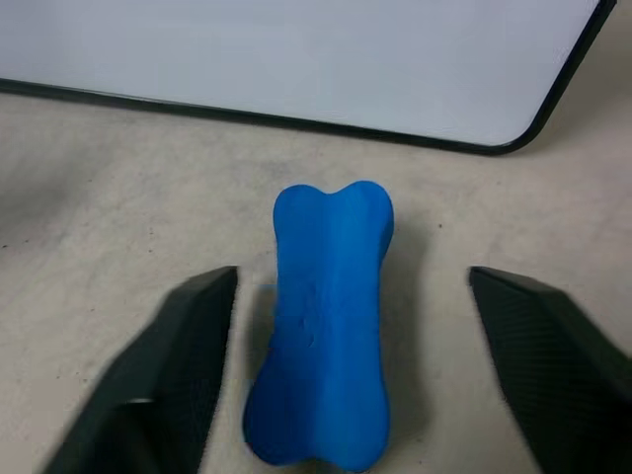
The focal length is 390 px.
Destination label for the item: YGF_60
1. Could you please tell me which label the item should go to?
It should go to YGF_60.
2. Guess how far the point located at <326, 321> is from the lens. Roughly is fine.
98 millimeters
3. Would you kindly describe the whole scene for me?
A blue, bone-shaped object lies on a beige, speckled surface between two dark gripper fingers. Behind it is part of a flat white panel with a black edge and a rounded corner.
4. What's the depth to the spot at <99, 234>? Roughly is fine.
130 millimeters
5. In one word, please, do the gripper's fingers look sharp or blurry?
Blurry
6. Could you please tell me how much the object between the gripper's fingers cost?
I'm sorry, but I can't tell its price from a photo.
